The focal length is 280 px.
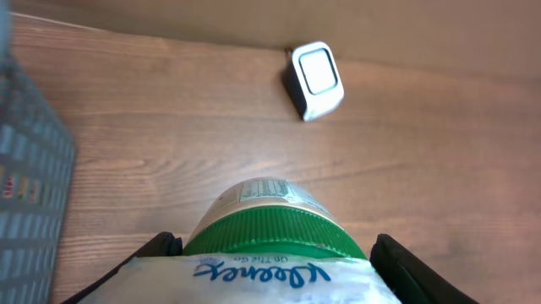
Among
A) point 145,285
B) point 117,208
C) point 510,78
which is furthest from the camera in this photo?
point 510,78

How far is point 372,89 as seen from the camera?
2.115 ft

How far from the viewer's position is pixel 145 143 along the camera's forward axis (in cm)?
48.1

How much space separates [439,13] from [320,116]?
0.301 metres

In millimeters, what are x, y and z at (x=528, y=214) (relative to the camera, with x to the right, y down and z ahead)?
(614, 149, 649)

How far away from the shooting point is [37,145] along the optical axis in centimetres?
30.7

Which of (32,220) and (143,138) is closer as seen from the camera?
(32,220)

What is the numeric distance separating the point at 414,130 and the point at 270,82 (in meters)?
0.356

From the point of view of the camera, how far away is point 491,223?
61.5 centimetres

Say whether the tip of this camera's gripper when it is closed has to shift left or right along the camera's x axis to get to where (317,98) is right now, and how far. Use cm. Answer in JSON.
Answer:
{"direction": "right", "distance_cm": 8.8}

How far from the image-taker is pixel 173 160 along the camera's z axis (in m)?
0.485

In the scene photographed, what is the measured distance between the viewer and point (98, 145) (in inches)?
18.16

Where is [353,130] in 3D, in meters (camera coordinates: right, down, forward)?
(0.178, -0.048, 0.597)

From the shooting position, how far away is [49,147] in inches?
13.24

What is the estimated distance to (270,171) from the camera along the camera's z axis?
0.522m

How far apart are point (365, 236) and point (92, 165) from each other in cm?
50.5

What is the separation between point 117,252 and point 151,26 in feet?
1.382

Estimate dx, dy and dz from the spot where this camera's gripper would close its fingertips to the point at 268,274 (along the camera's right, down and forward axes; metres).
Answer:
(0.000, -0.007, -0.036)

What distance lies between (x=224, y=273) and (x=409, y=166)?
0.630m

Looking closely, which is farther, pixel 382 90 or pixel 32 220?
pixel 382 90

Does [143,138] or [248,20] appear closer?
[143,138]

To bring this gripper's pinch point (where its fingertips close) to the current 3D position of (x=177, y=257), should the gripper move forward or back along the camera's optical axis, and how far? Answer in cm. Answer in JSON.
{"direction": "back", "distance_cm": 2.7}

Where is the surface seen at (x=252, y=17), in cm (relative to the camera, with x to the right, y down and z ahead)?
(-3.7, -26.1, 52.7)

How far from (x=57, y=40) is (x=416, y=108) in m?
0.766

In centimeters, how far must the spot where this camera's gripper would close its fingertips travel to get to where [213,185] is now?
40.8

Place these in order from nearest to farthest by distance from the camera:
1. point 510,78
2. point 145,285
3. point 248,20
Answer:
1. point 145,285
2. point 248,20
3. point 510,78

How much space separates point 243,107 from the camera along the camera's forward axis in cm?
54.8
